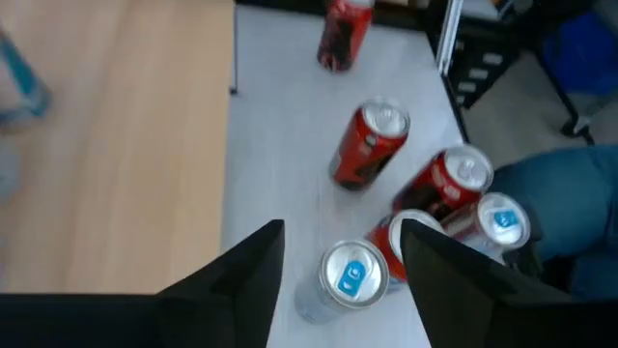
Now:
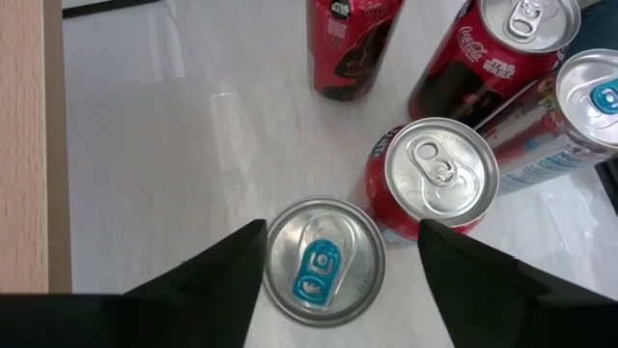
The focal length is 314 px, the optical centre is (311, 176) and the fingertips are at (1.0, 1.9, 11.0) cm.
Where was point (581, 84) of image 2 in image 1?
[490, 209]
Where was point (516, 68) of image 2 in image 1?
[460, 194]
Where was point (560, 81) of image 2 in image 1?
[480, 205]
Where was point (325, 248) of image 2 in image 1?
[357, 266]
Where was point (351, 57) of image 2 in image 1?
[367, 167]
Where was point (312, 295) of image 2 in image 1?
[347, 289]
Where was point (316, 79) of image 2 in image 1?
[338, 173]
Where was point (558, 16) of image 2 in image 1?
[482, 172]
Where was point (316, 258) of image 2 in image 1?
[352, 270]
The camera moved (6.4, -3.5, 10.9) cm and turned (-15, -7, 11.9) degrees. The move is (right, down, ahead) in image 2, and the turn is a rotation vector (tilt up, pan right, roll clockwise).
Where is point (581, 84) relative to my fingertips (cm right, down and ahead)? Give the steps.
Match in image 1: (490, 209)
Lens distortion: small
With the camera's turn undone = (490, 209) rotated by (15, 7, -11.9) degrees = (544, 80)
Disparity in x = 544 − 581 = -37 px
Pixels from centre = 544 − 311 = 233 px
Depth = (focal length × move right − pixels from centre × move ahead) ÷ disparity = (314 × 6.4 − 233 × 10.9) ÷ (-37) = (2009.6 − 2539.7) ÷ (-37) = -530.1 ÷ (-37) = 14.3 cm
Right of the camera ≈ 12.5 cm
Down from the camera ≈ -4.3 cm
From the fingertips = (right, down, depth) − fingertips = (12.5, -4.3, 14.3) − (1.0, 1.9, 11.0) = (11.5, -6.2, 3.3) cm
Would closing now pinch that exact spot? no
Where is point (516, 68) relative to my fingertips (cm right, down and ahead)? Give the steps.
Match in image 1: (460, 194)
Lens distortion: small
With the camera's turn undone = (460, 194) rotated by (15, 7, -11.9) degrees = (508, 70)
Disparity in x = 508 − 516 = -8 px, too small to triangulate
Depth by eye ≈ 17.3 cm
Right of the camera ≈ 11.4 cm
Down from the camera ≈ -6.1 cm
From the fingertips = (right, down, depth) − fingertips = (11.4, -6.1, 17.3) − (1.0, 1.9, 11.0) = (10.4, -8.0, 6.3) cm
Would closing now pinch that exact spot? no
